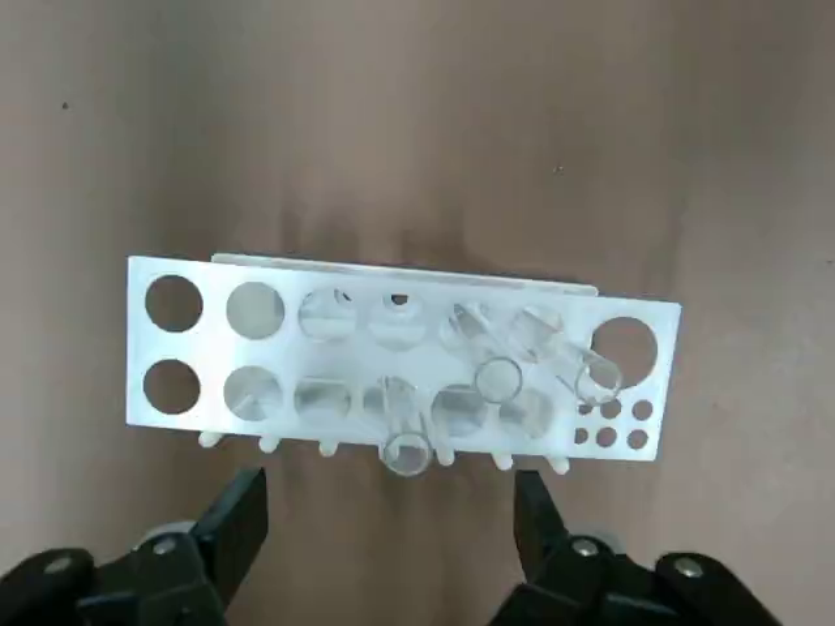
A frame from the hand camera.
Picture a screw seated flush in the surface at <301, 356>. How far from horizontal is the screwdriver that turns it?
89°
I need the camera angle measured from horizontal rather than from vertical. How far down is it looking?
82°
